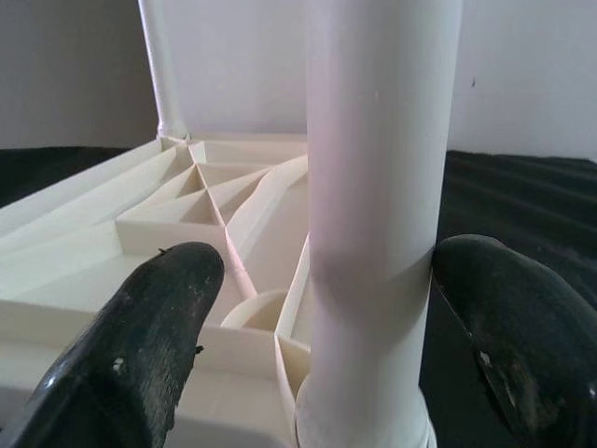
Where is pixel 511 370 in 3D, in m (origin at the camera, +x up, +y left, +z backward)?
(-0.026, -0.036, -0.064)

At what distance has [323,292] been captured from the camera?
0.10 metres

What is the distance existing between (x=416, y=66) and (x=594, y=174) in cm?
56.5

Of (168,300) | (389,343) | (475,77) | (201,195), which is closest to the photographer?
(168,300)

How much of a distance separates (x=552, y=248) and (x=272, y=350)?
1.002 ft

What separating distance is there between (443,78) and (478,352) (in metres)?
0.06

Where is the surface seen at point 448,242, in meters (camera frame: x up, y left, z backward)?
(-0.005, -0.037, -0.092)

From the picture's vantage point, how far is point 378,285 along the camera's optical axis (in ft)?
0.30

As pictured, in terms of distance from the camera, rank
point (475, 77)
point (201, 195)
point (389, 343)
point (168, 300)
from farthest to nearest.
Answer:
point (475, 77)
point (201, 195)
point (389, 343)
point (168, 300)

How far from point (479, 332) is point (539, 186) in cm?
49.5

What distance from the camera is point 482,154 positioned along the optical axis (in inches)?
22.16

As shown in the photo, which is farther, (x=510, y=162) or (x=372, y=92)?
(x=510, y=162)

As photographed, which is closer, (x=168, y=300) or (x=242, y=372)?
(x=168, y=300)

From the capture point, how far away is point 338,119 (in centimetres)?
8.4

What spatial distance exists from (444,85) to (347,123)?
2.3cm

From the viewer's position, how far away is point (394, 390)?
105 millimetres

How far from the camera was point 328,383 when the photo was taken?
108mm

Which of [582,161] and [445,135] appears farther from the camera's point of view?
[582,161]

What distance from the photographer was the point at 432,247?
96 mm

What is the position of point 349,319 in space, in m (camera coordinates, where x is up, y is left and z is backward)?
(-0.026, -0.013, -0.097)

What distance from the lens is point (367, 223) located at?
8.8 centimetres

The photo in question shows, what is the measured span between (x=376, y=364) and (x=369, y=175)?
0.168ft

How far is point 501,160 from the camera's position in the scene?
0.55 meters
